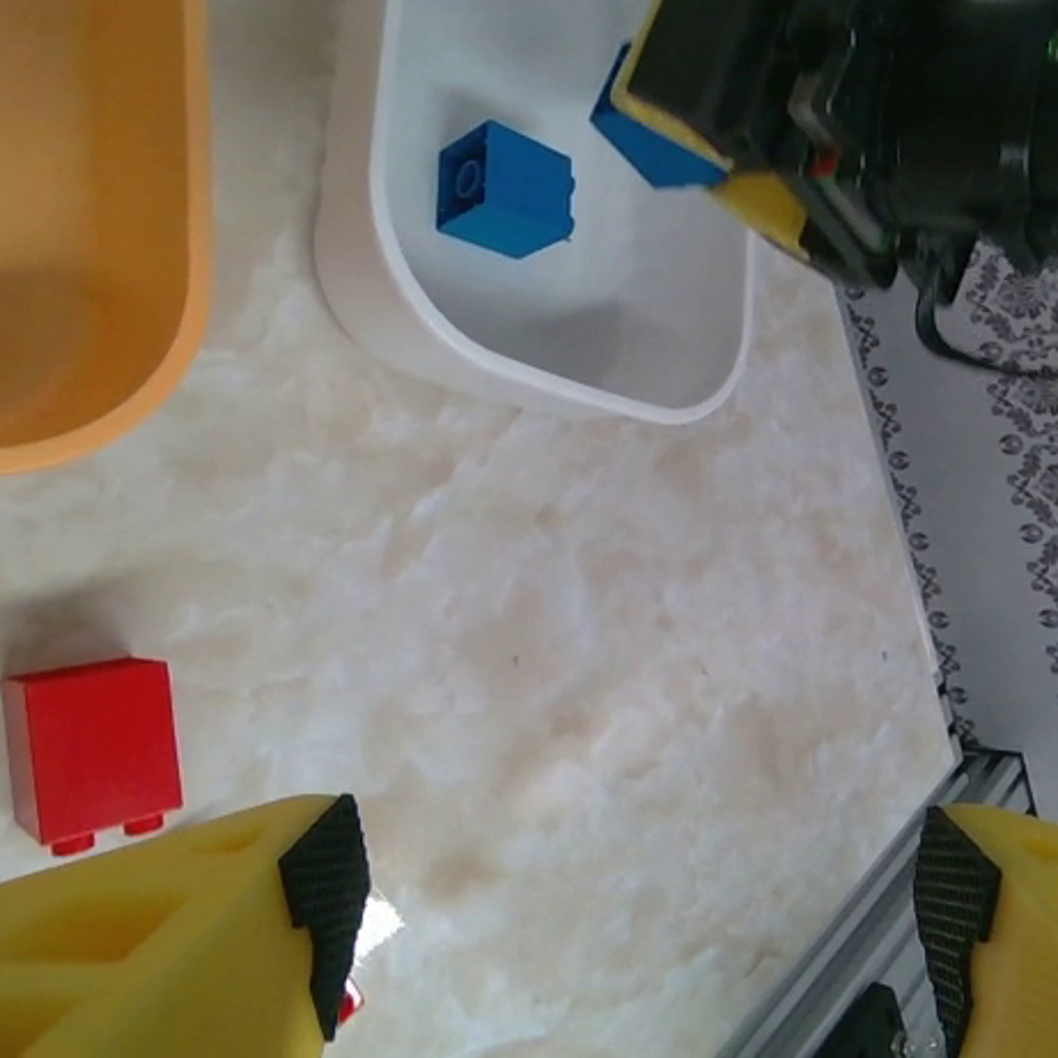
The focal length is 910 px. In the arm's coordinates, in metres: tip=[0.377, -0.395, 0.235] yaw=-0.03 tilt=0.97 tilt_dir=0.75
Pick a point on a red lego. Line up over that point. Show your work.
Red lego: at (90, 730)
Spot straight below the gripper: (106, 739)
Gap right in the image: about -0.003 m
Gap up in the image: about 0.002 m
Image right, in the arm's axes = (cos(yaw), sin(yaw)) = (cos(-0.03), sin(-0.03)) = (1.000, -0.030)
Image up, in the arm's axes = (-sin(yaw), cos(yaw)) = (0.030, 1.000)
Move = gap right * image right + gap up * image up = -0.003 * (1.000, -0.030) + 0.002 * (0.030, 1.000) = (-0.003, 0.002) m
Goal = tip + move = (0.377, -0.395) + (-0.003, 0.002) = (0.374, -0.393) m
Length of the move = sqrt((-0.003)^2 + 0.002^2) = 0.004 m
Lined up already (within 0.02 m)? 0.004 < 0.02, so yes
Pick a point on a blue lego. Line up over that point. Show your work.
Blue lego: at (503, 196)
Spot straight below the gripper: (106, 739)
Gap right in the image: about 0.107 m
Gap up in the image: about 0.181 m
Image right, in the arm's axes = (cos(yaw), sin(yaw)) = (cos(-0.03), sin(-0.03)) = (1.000, -0.030)
Image up, in the arm's axes = (-sin(yaw), cos(yaw)) = (0.030, 1.000)
Move = gap right * image right + gap up * image up = 0.107 * (1.000, -0.030) + 0.181 * (0.030, 1.000) = (0.112, 0.178) m
Goal = tip + move = (0.377, -0.395) + (0.112, 0.178) = (0.489, -0.217) m
Length of the move = sqrt(0.112^2 + 0.178^2) = 0.210 m
Lined up already (within 0.02 m)? 0.210 >= 0.02, so no
